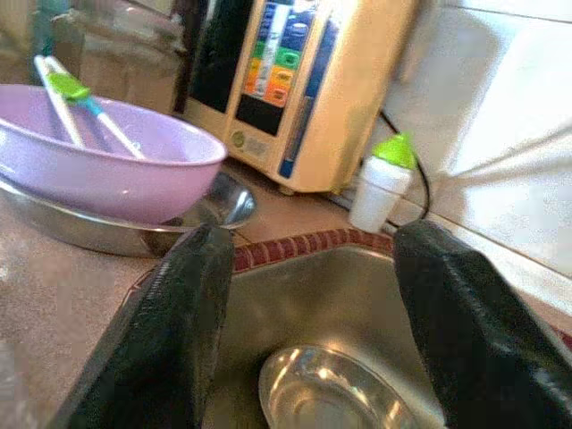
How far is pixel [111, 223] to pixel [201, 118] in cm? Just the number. 31
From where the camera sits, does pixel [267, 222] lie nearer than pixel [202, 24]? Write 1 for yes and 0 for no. 1
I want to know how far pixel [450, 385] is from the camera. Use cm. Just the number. 7
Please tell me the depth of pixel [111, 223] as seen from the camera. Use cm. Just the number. 19
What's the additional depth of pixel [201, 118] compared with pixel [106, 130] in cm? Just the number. 20
